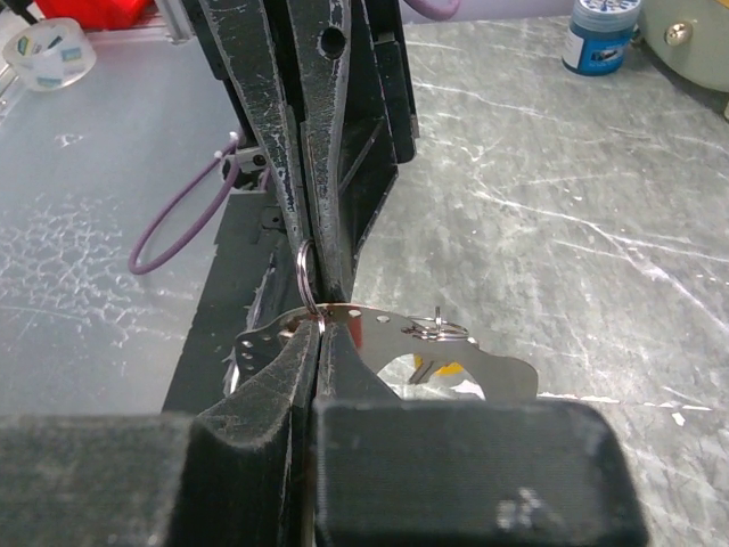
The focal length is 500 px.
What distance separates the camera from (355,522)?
29 mm

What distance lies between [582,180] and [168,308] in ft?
1.317

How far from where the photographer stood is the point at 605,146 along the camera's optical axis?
0.493 meters

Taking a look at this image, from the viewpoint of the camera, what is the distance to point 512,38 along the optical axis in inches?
24.22

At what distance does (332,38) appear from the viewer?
0.495ft

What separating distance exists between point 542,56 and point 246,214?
0.394 metres

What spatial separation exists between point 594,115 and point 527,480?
1.862 ft

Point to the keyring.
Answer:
[304, 277]

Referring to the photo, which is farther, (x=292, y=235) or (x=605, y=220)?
(x=605, y=220)

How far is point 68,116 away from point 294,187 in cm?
62.9

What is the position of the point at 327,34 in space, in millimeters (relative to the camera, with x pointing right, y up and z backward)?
(-12, 73, -150)

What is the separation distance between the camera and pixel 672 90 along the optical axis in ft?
1.729

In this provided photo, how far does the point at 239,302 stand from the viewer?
430 mm

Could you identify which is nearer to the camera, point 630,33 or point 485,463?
point 485,463

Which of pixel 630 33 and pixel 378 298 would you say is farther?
pixel 630 33

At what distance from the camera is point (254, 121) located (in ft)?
0.507

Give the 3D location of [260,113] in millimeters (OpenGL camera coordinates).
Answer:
(-33, 50, -154)

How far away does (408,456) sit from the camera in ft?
0.105
